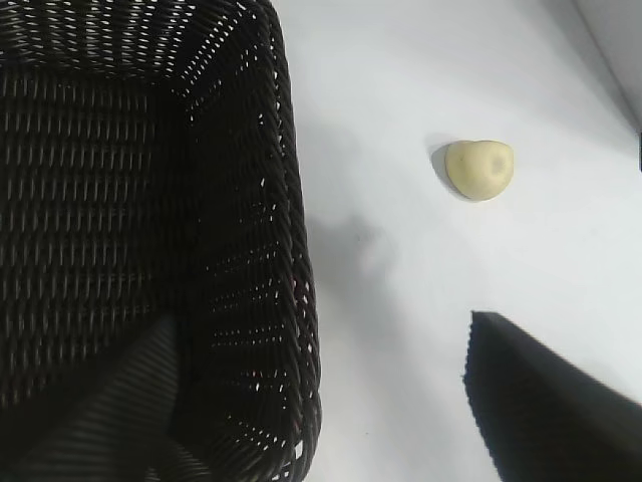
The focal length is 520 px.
Taking 70 centimetres as the threshold, is the surface at x=529, y=100 beyond it from the camera? Yes or no? -> no
Estimate the camera's range to the surface at x=433, y=455. Answer in centimetres. -> It's about 37.3 centimetres away.
Compute the depth of the surface at x=453, y=369 in camera coordinates. Answer in centimetres. -> The depth is 39.9 centimetres.
Checking: how far is the surface at x=299, y=450 from my camera right now? Answer in centimetres. -> Roughly 25.5 centimetres.
Is the surface at x=174, y=160 in excess of 60 centimetres from the lens? Yes or no? -> no
